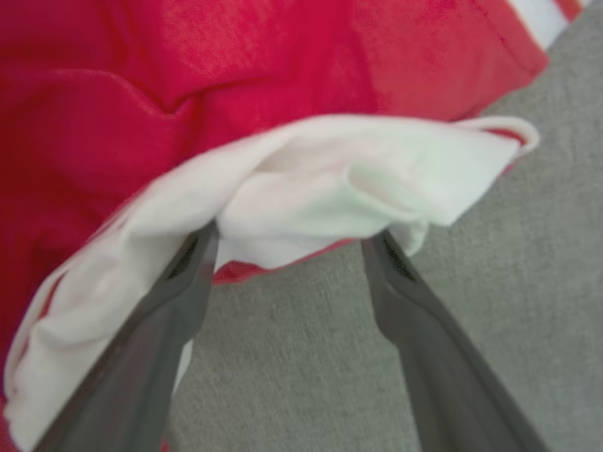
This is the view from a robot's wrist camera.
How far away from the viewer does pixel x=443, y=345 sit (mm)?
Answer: about 70 millimetres
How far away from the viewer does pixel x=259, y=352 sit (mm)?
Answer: about 137 millimetres
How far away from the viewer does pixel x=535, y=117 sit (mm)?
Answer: about 111 millimetres
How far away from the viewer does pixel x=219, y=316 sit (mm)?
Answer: about 133 millimetres
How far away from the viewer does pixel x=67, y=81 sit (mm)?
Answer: about 103 millimetres
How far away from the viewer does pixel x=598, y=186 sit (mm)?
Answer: about 120 millimetres
